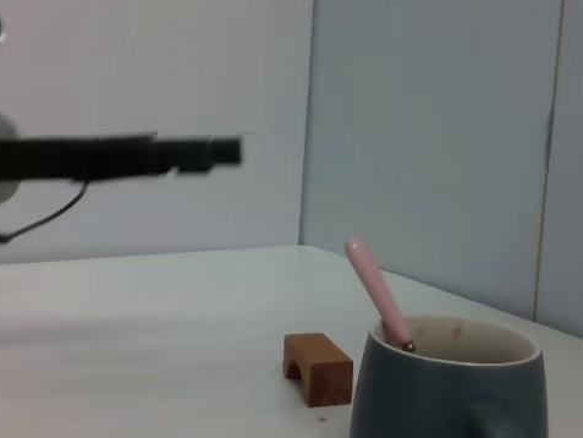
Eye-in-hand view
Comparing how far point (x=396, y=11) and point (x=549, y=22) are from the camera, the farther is point (x=396, y=11).
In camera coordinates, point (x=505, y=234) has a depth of 0.73 metres.
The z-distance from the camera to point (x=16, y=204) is 0.84 metres.
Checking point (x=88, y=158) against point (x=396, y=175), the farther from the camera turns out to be point (x=396, y=175).
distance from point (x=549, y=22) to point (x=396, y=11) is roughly 0.21 metres
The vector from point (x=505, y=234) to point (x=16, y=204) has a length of 0.53 metres.
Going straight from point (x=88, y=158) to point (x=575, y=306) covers 0.45 metres.
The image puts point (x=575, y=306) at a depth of 0.67 metres.
